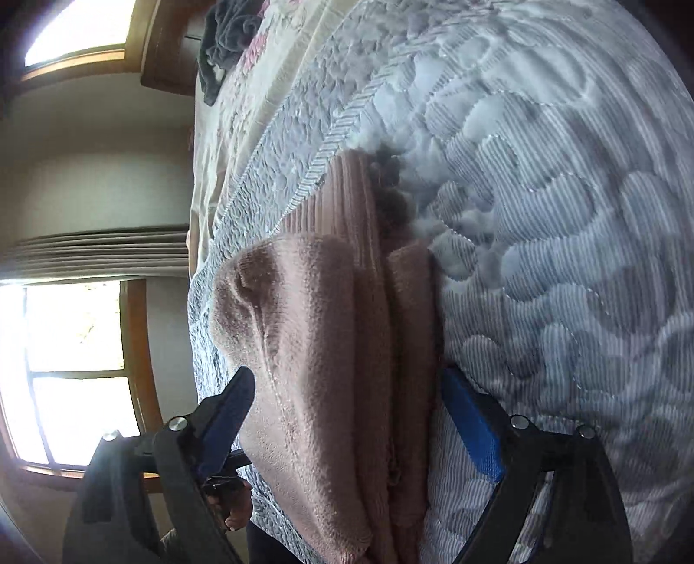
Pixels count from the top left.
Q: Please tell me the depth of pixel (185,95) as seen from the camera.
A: 114.2 centimetres
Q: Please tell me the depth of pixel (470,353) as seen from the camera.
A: 10.9 centimetres
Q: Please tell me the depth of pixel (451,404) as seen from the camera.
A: 10.1 centimetres
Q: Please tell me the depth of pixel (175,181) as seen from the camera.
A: 147.5 centimetres
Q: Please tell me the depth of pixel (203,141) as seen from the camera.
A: 91.3 centimetres
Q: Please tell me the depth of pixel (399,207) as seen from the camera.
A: 14.0 centimetres
